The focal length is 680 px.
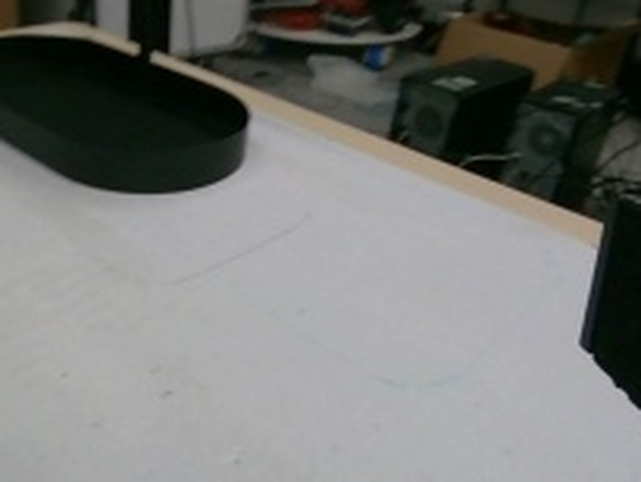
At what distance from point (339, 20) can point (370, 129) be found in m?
0.829

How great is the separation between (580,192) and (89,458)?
1.854 metres

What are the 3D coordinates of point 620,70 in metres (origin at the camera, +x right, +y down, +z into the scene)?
(1.090, -0.641, 2.738)

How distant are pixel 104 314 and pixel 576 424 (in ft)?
0.689

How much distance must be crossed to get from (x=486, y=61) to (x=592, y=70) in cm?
82.3

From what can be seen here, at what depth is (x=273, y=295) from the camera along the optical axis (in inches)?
13.86

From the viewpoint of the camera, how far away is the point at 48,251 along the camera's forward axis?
353 mm

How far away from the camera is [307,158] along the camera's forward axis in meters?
0.506

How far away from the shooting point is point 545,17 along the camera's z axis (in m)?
3.154

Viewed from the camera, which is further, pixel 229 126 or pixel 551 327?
pixel 229 126

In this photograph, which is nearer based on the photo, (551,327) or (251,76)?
(551,327)

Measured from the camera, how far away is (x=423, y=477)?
27.1 cm

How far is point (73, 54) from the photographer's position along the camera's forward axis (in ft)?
1.970

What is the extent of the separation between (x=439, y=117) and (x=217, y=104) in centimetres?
124.4

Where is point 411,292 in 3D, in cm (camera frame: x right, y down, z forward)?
(4.5, 2.6, 37.6)

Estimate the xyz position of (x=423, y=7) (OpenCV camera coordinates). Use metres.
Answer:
(0.478, -1.115, 3.327)

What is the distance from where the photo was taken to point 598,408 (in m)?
0.322

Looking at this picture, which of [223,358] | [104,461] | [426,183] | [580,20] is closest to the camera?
[104,461]

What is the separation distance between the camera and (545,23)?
2756 mm

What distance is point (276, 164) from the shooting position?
49.2 cm

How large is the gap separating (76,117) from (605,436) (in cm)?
40.8

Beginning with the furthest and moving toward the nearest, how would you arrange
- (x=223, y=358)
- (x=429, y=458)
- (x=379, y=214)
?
(x=379, y=214)
(x=223, y=358)
(x=429, y=458)

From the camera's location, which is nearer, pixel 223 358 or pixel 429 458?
pixel 429 458
